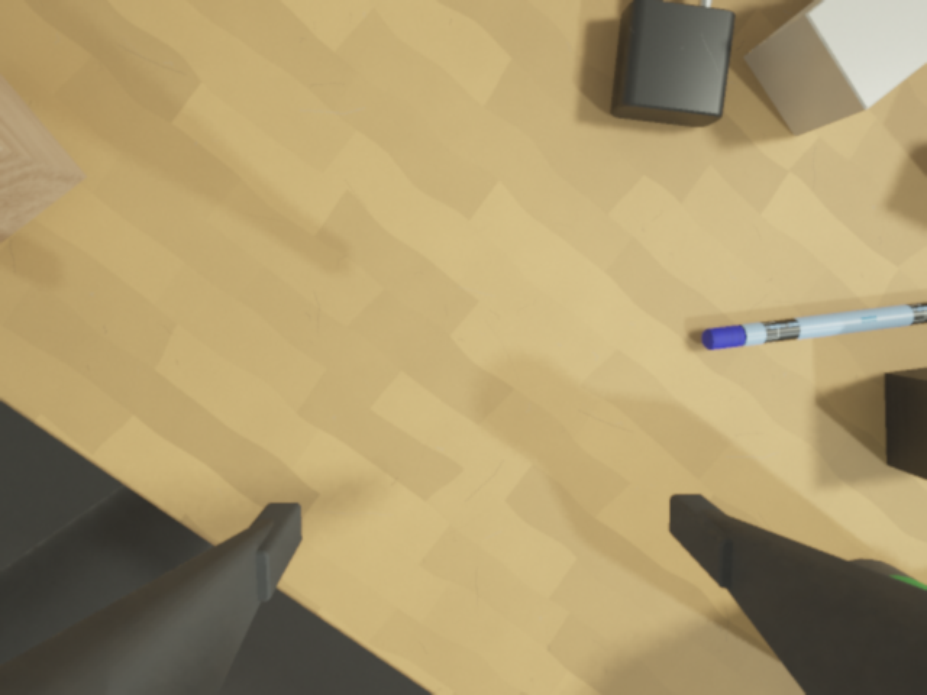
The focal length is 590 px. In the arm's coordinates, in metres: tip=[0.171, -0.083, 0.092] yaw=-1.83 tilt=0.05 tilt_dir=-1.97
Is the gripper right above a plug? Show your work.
Plug: pixel (672, 62)
Where the gripper would land: (459, 430)
Error right in the picture ≈ 0.074 m
Error up in the picture ≈ 0.130 m
Picture right, in the arm's axes = (cos(yaw), sin(yaw)) = (cos(-1.83), sin(-1.83)) = (-0.256, -0.967)
Picture up, in the arm's axes = (-sin(yaw), cos(yaw)) = (0.967, -0.256)
Move = error right × picture right + error up × picture up = 0.074 × (-0.256, -0.967) + 0.130 × (0.967, -0.256) = (0.107, -0.105) m
New position = tip + move = (0.171, -0.083) + (0.107, -0.105) = (0.278, -0.188) m
Length of the move = √(0.107² + (-0.105)²) = 0.150 m
Lined up (within 0.02 m)? 0.150 ≥ 0.02, so no
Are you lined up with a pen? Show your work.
Pen: pixel (814, 326)
Where the gripper would land: (459, 430)
Error right in the picture ≈ 0.136 m
Error up in the picture ≈ 0.038 m
Picture right, in the arm's axes = (cos(yaw), sin(yaw)) = (cos(-1.83), sin(-1.83)) = (-0.256, -0.967)
Picture up, in the arm's axes = (-sin(yaw), cos(yaw)) = (0.967, -0.256)
Move = error right × picture right + error up × picture up = 0.136 × (-0.256, -0.967) + 0.038 × (0.967, -0.256) = (0.002, -0.141) m
New position = tip + move = (0.171, -0.083) + (0.002, -0.141) = (0.173, -0.224) m
Length of the move = √(0.002² + (-0.141)²) = 0.141 m
Lined up (within 0.02 m)? 0.141 ≥ 0.02, so no
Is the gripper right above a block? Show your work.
Block: pixel (839, 58)
Where the gripper would land: (459, 430)
Error right in the picture ≈ 0.120 m
Error up in the picture ≈ 0.126 m
Picture right, in the arm's axes = (cos(yaw), sin(yaw)) = (cos(-1.83), sin(-1.83)) = (-0.256, -0.967)
Picture up, in the arm's axes = (-sin(yaw), cos(yaw)) = (0.967, -0.256)
Move = error right × picture right + error up × picture up = 0.120 × (-0.256, -0.967) + 0.126 × (0.967, -0.256) = (0.091, -0.148) m
New position = tip + move = (0.171, -0.083) + (0.091, -0.148) = (0.262, -0.231) m
Length of the move = √(0.091² + (-0.148)²) = 0.174 m
Lined up (within 0.02 m)? 0.174 ≥ 0.02, so no
